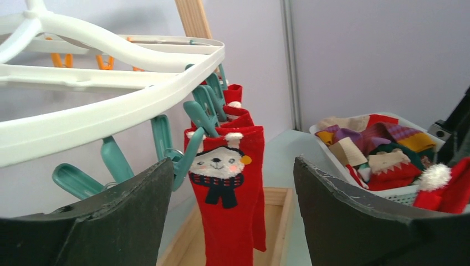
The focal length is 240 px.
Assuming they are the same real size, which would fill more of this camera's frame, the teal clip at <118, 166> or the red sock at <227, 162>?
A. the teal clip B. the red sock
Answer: A. the teal clip
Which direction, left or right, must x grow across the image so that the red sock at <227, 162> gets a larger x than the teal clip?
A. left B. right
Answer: B. right
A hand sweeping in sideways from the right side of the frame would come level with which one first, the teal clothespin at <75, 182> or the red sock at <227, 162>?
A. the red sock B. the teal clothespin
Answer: A. the red sock
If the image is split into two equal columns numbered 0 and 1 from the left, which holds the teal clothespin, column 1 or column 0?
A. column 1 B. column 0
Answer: B. column 0
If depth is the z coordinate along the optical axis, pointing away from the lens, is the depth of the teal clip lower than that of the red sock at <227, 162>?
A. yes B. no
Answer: A. yes
